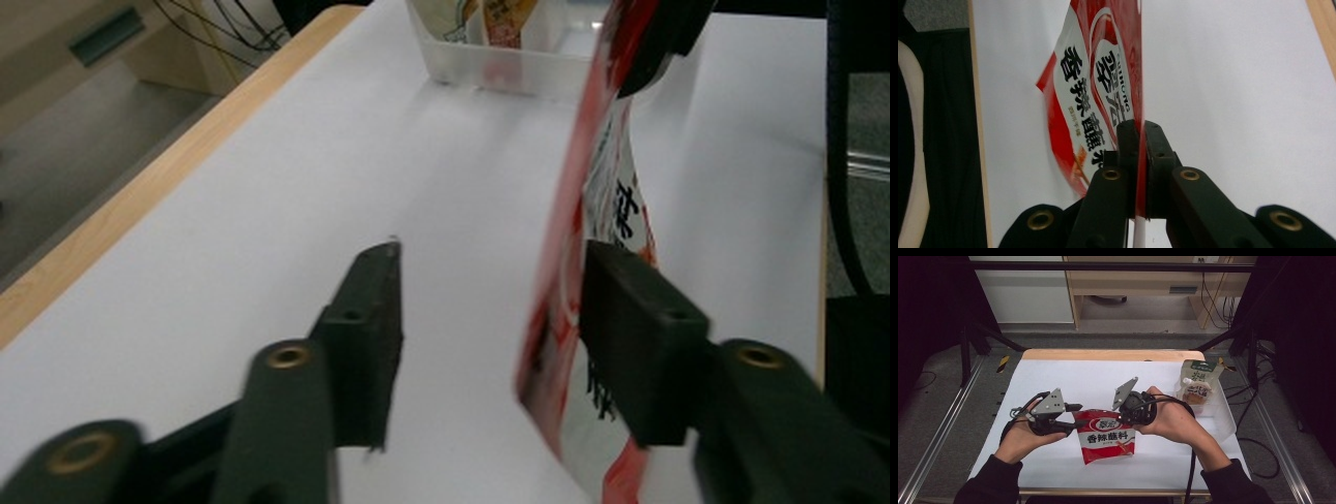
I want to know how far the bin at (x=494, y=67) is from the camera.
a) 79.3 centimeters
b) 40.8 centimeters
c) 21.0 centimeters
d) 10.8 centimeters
b
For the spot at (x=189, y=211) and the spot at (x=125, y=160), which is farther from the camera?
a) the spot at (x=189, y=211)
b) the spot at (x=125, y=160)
b
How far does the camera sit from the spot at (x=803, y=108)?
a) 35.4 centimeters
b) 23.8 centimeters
a
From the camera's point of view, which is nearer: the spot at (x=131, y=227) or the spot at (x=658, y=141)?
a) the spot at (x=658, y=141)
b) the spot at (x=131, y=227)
a
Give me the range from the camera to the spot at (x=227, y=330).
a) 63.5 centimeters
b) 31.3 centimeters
b
